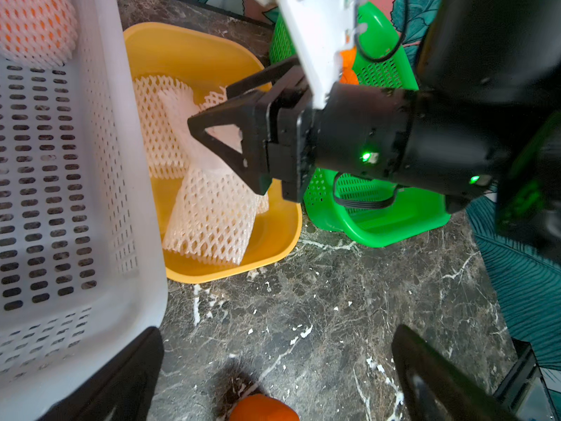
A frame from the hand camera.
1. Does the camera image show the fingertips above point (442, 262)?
no
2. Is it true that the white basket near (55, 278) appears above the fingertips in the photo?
yes
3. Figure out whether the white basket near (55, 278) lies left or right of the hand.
left
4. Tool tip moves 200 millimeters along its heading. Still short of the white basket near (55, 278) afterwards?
no
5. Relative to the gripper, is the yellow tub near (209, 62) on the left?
yes
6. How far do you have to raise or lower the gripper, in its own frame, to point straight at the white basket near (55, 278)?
down by 0.06 meters
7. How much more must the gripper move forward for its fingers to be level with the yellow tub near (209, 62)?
0.27 meters
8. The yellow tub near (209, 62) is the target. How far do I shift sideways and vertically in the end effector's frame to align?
left by 0.08 meters, then up by 0.10 meters
